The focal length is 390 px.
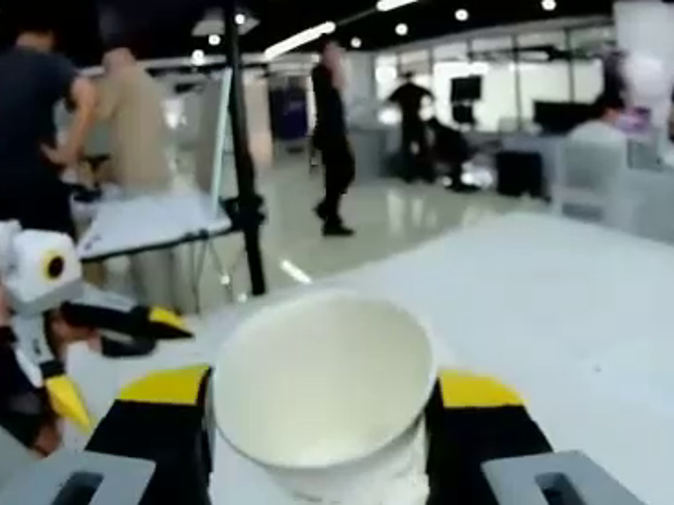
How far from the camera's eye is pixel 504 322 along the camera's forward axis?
1.864ft

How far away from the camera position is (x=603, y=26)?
11.681ft

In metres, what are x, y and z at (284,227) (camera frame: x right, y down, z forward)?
(-0.508, -0.239, 3.768)

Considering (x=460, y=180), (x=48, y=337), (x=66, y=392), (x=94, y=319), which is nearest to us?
(x=66, y=392)

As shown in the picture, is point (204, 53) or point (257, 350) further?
point (204, 53)

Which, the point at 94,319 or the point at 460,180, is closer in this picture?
the point at 94,319

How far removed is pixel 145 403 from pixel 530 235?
1.013 m

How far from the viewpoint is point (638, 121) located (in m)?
2.107

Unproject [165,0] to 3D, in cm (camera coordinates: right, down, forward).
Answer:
(-30.8, -44.6, 54.0)

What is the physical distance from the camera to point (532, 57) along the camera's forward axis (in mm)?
4412

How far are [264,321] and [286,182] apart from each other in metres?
5.524

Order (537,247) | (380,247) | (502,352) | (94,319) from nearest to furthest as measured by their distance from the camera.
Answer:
1. (94,319)
2. (502,352)
3. (537,247)
4. (380,247)

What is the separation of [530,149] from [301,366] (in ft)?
15.151

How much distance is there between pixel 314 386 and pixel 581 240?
960 millimetres

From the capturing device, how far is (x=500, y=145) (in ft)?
14.736

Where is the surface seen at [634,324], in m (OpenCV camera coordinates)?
(0.482, 0.136, 0.488)

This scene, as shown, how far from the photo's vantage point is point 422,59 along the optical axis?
515.7 centimetres

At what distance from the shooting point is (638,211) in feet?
2.767

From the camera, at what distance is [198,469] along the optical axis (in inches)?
2.83

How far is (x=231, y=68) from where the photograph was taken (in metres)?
0.590

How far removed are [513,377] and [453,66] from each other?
5.607 metres

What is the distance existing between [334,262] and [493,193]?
103.09 inches
